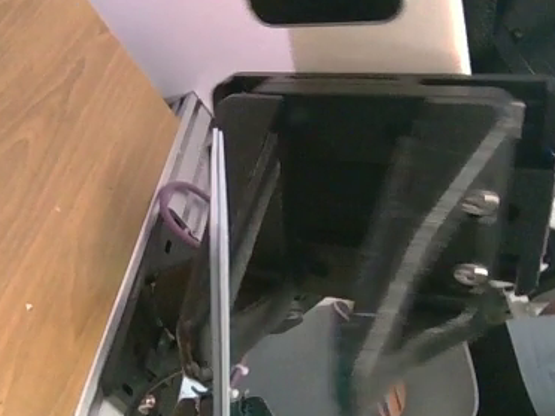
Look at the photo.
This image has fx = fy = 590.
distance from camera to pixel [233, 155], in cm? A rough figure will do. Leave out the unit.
15
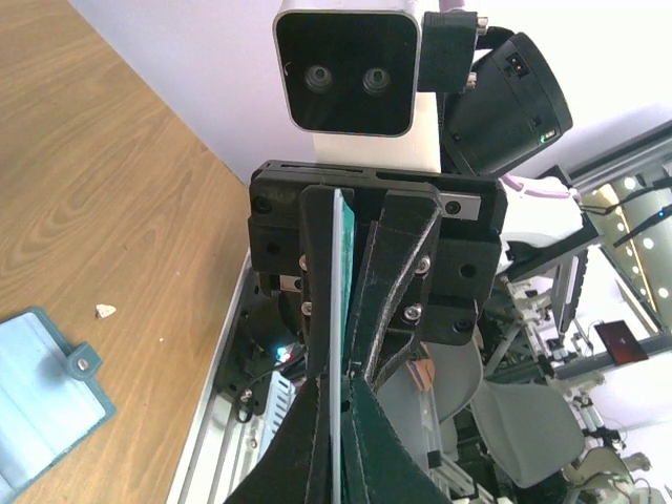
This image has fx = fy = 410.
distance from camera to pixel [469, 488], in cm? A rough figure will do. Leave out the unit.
79
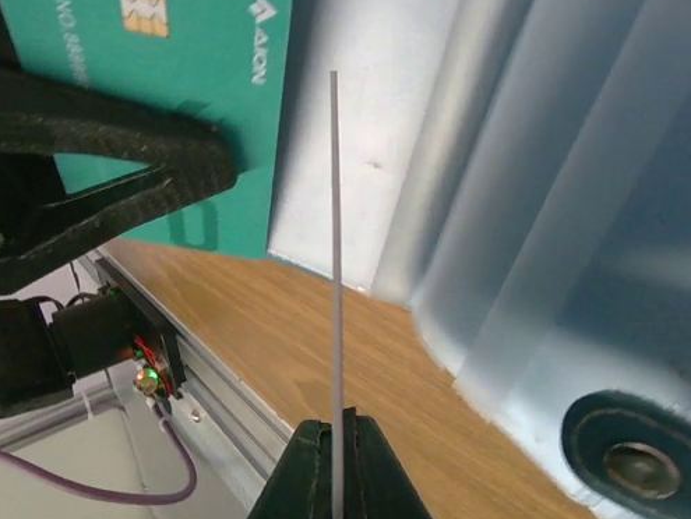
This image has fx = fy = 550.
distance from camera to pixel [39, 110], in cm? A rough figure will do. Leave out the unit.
11
